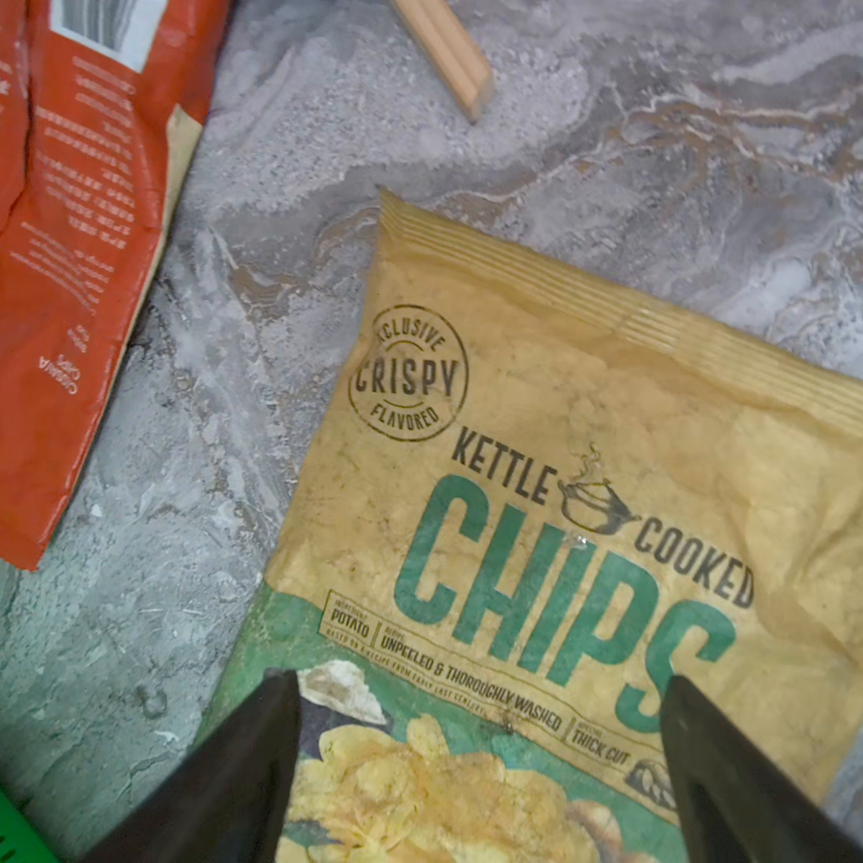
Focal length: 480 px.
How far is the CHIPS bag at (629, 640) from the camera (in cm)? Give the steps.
Real span ≈ 21.0 cm
Opposite edges: (289, 508), (857, 729)
Span in pixels = √((857 - 289)² + (729 - 508)²) = 609 px
Distance from the camera = focal length · real span / span in pixels = 480 · 21.0 / 609 = 16.6 cm
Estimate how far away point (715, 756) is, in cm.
7.2
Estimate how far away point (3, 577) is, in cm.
23.0
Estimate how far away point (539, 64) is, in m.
0.191
